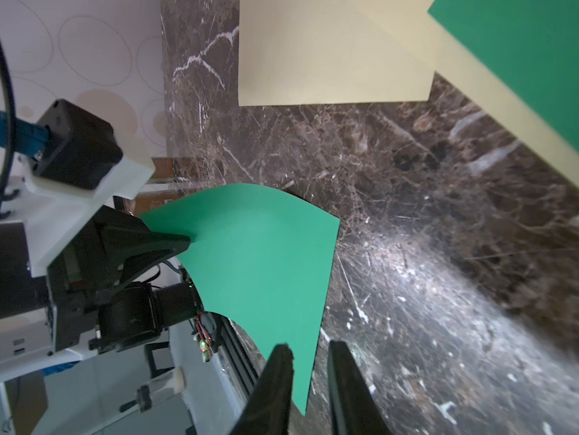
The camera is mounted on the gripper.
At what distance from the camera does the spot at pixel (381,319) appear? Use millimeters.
The spot at pixel (381,319) sits about 144 millimeters away.
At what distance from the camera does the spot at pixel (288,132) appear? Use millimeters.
The spot at pixel (288,132) sits about 194 millimeters away.
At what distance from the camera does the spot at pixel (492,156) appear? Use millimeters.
The spot at pixel (492,156) sits about 91 millimeters away.
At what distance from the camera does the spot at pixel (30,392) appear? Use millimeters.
The spot at pixel (30,392) sits about 803 millimeters away.
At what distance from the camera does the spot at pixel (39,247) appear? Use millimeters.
The spot at pixel (39,247) sits about 143 millimeters away.
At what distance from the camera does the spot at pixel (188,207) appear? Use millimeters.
The spot at pixel (188,207) sits about 229 millimeters away.
